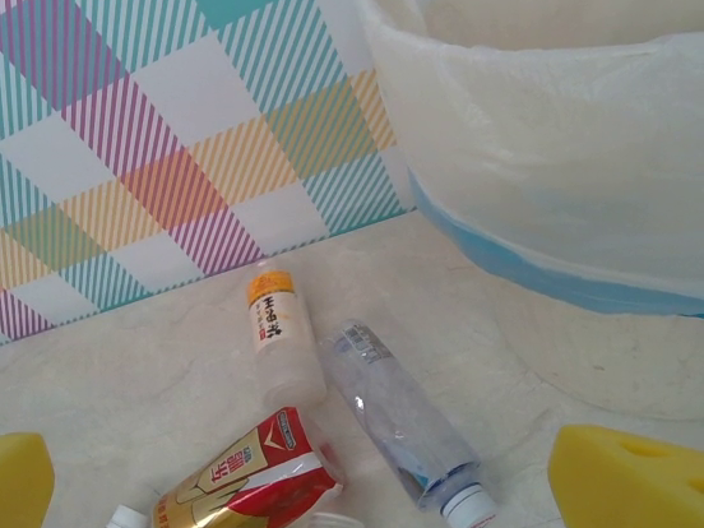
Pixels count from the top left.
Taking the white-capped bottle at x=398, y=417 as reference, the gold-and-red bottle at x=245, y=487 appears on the left side in the photo.
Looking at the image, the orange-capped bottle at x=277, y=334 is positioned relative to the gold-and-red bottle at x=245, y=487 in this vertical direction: up.
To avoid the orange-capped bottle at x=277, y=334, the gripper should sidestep right.
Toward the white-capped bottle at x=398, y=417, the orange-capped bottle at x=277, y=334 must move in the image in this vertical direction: down.
